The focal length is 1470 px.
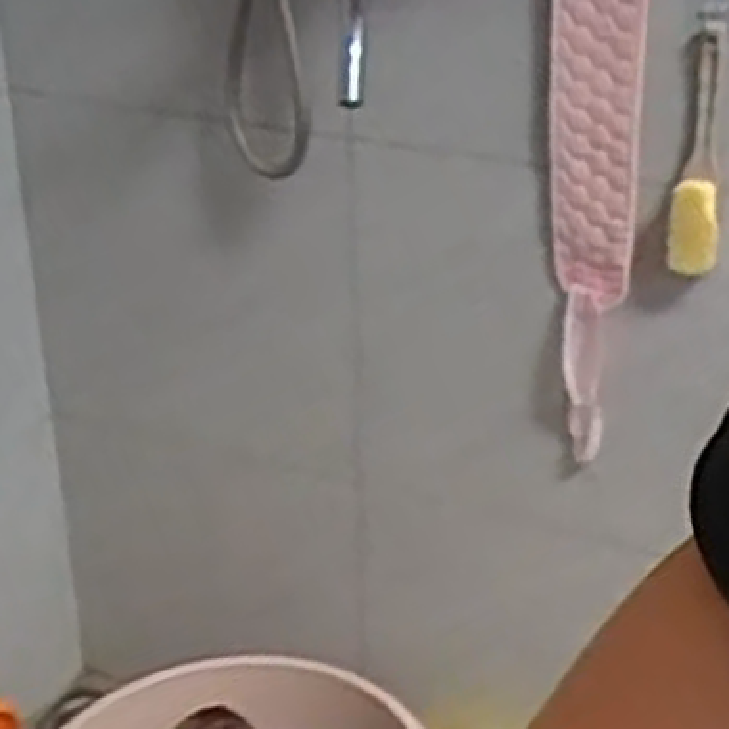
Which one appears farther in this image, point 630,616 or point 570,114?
point 570,114

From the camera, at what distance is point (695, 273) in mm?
1205

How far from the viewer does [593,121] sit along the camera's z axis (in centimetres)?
120.4

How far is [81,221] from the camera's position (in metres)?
1.401

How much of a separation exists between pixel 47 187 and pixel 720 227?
597 mm

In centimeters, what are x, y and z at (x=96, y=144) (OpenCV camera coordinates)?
(-24.1, -19.9, 137.0)

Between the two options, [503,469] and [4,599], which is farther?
[4,599]

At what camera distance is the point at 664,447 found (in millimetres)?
1225

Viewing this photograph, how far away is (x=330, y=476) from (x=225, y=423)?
0.431 feet

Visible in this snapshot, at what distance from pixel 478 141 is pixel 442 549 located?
15.92 inches

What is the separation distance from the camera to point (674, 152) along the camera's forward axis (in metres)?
1.201

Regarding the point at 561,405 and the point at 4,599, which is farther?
the point at 4,599

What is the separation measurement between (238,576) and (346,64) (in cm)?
61.8

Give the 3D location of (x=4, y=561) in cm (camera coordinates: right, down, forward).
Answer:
(-39.0, 21.5, 163.9)

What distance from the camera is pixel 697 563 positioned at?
40.5 centimetres

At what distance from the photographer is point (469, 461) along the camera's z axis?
1444mm

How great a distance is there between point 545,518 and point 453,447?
16.5 centimetres

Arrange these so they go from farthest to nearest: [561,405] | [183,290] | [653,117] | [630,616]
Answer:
[183,290]
[561,405]
[653,117]
[630,616]

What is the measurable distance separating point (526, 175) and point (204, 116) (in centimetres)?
35.6

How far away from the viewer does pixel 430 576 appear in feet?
4.662

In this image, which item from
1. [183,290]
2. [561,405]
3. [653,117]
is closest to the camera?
[653,117]

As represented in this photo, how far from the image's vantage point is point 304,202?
4.397 feet

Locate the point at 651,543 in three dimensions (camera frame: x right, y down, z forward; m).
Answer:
(0.255, 0.160, 1.287)
